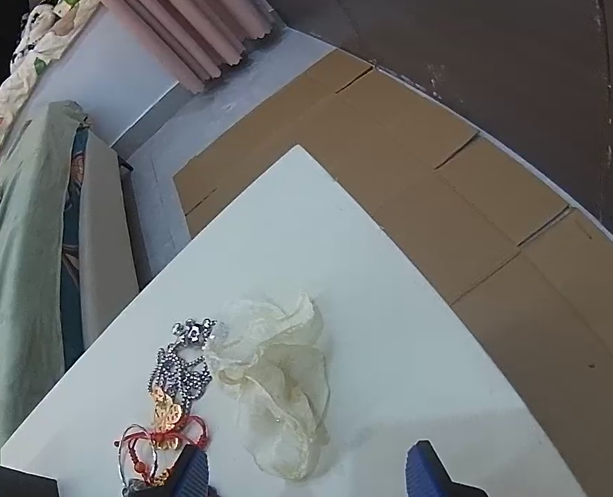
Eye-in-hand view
Work out how much farther the surface at 338,128 lies from the camera than the surface at 562,184 does. Report lengths in centimetres. 40.7 cm
camera to the surface at 582,191 distance pls
Report lengths in centimetres. 60.1 cm
depth of the surface at 342,134
Report lengths in centimetres. 104.1 cm
How far off is the surface at 442,303 from the surface at 562,184 (centimetres)? 62.3 cm
